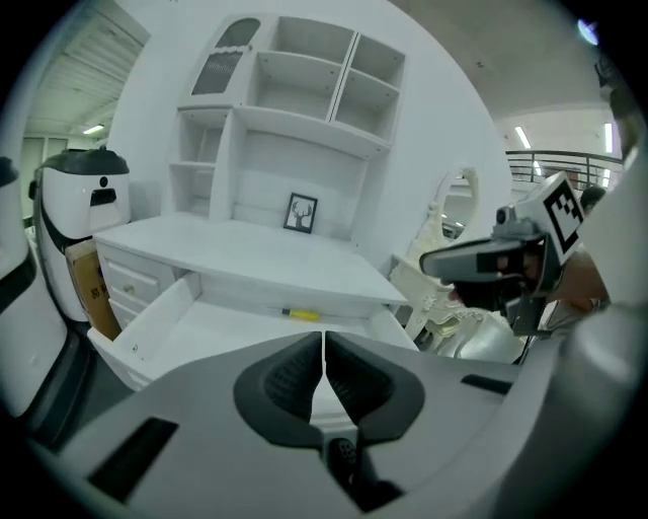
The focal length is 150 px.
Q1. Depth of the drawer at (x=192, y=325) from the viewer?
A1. Roughly 0.275 meters from the viewpoint.

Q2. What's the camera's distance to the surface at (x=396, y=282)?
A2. Around 1.011 meters.

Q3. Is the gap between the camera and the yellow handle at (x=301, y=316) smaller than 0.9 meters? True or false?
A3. True.

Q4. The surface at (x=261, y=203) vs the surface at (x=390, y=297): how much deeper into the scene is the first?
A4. The surface at (x=261, y=203) sits 0.427 meters further back.

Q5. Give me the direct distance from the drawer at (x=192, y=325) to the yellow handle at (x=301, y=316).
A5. Somewhere around 0.282 meters.

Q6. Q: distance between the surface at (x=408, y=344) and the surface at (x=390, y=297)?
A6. Just about 0.129 meters.

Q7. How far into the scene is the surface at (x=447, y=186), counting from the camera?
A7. The surface at (x=447, y=186) sits about 0.909 meters away.

